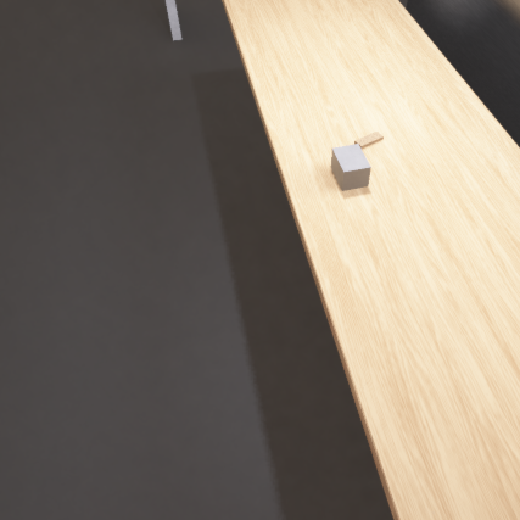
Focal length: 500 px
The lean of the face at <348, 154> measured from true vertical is 90°.
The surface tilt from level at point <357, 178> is 90°.
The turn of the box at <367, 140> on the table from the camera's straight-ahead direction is 63°.
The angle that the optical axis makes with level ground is 51°.
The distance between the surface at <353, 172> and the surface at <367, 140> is 6.2 in.
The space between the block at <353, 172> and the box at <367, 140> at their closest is 1.8 in.
